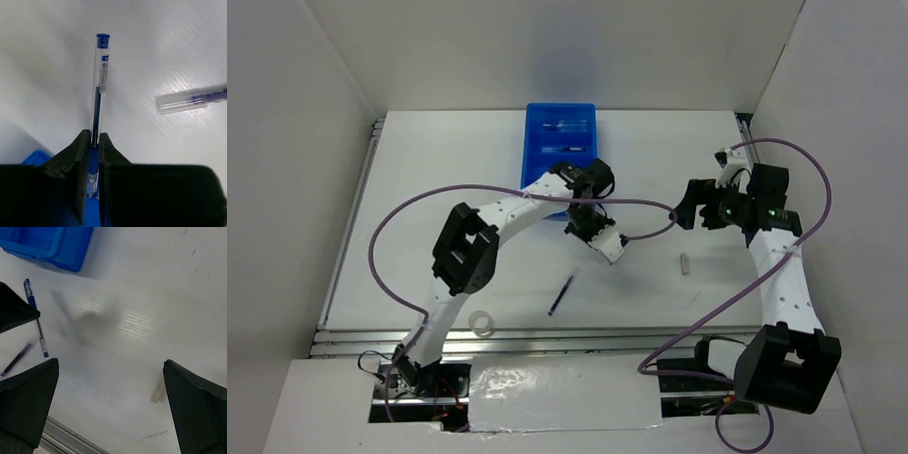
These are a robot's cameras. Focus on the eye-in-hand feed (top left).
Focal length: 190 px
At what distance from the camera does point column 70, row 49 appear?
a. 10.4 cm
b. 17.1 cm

b.

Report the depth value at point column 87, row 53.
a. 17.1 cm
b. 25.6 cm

a.

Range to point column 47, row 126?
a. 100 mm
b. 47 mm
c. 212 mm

c.

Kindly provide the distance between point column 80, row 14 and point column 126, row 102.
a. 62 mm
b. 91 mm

b.

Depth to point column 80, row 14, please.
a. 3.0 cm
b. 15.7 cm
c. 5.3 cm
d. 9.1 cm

b.

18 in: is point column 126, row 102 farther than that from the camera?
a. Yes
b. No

b.

